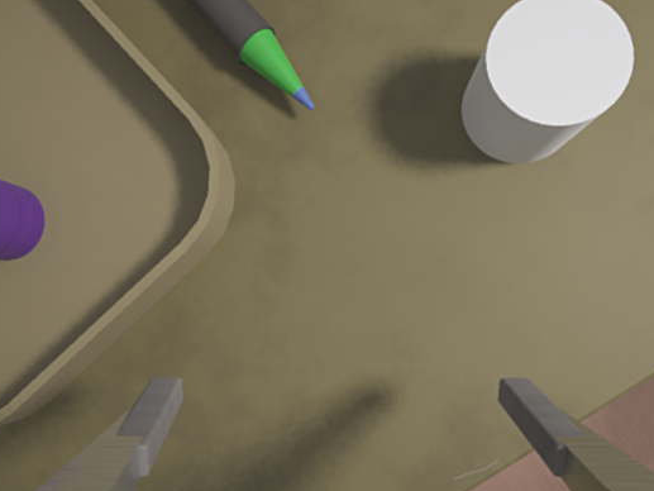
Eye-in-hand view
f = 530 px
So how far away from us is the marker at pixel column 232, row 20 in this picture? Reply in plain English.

The z-distance from the camera to the marker at pixel column 232, row 20 is 209 millimeters.

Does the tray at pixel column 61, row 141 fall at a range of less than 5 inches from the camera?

No.

